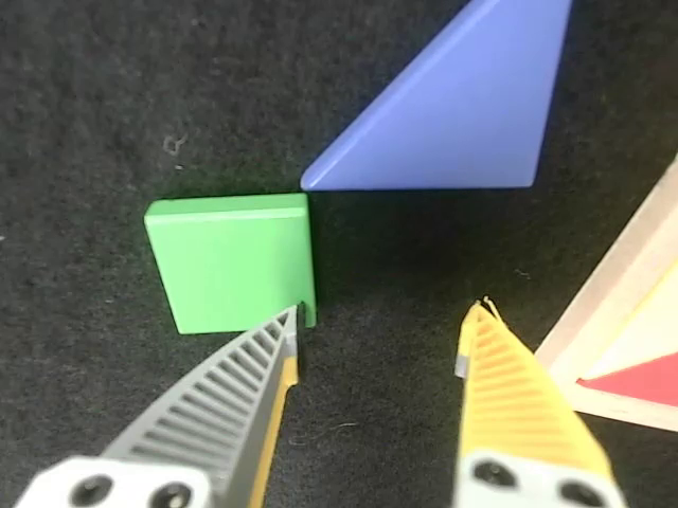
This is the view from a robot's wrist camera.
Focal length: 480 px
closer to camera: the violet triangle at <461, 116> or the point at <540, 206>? That would be the violet triangle at <461, 116>.
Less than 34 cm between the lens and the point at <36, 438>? yes
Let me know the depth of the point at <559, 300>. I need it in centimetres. Estimated at 12.5 cm.
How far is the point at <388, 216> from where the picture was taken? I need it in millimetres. I'd estimate 112 mm.
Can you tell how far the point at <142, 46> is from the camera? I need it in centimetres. Roughly 9.2 cm from the viewpoint.
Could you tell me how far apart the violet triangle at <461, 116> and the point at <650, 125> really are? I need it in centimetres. That's roughly 4.2 cm.
